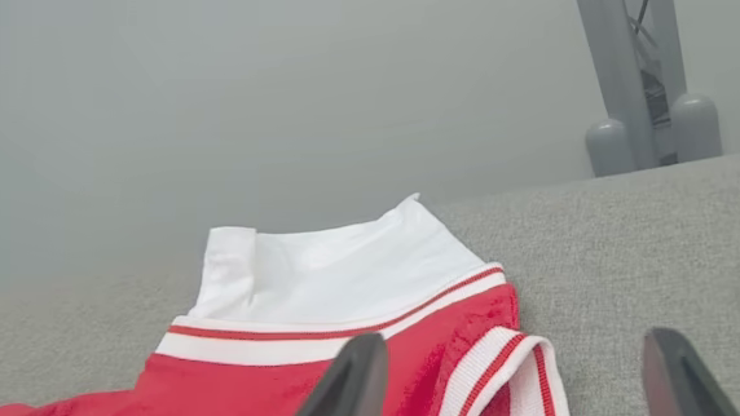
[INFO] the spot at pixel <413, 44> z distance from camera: 56 cm
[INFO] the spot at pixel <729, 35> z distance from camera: 48 cm
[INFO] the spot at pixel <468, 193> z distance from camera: 63 cm
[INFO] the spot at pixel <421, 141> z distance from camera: 61 cm
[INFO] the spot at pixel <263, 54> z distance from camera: 61 cm
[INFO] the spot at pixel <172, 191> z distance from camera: 75 cm
